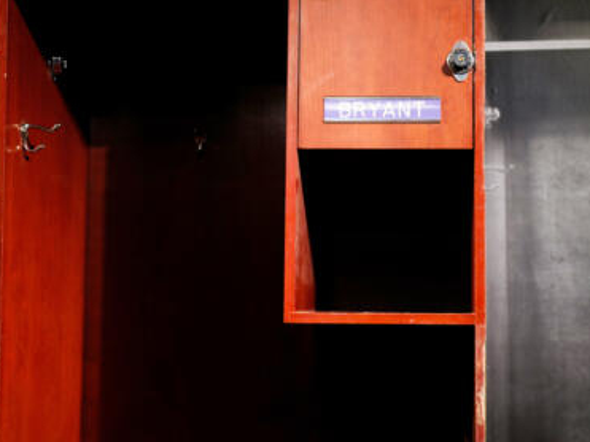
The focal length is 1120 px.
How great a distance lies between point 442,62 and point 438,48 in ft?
0.12

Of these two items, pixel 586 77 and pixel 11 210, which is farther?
pixel 586 77

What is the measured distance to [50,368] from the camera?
115 inches

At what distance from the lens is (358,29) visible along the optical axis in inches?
99.8

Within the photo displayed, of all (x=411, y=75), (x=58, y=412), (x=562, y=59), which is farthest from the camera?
(x=562, y=59)

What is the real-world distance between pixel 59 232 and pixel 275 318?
2.20ft

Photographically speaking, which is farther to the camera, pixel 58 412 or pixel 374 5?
pixel 58 412

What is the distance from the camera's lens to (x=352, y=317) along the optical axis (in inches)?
97.4

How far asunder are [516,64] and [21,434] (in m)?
1.92

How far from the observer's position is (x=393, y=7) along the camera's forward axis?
2.53 m

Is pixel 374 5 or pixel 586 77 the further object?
pixel 586 77

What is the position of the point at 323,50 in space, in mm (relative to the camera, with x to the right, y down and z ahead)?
(65, -390, 2539)

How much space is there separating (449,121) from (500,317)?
123 centimetres

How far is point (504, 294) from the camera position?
357 cm

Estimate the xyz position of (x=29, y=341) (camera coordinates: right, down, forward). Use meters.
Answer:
(-0.66, 0.30, 2.74)

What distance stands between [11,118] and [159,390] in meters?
0.99

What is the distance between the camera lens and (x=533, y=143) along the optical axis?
3.57 metres

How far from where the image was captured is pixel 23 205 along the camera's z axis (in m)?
2.69

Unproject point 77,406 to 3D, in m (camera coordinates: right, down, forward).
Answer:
(-0.62, 0.53, 3.17)

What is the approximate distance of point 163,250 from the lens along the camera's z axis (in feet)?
10.7

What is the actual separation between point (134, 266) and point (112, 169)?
0.29 m

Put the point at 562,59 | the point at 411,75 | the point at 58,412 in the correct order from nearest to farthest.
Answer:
the point at 411,75 → the point at 58,412 → the point at 562,59

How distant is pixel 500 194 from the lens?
11.7ft
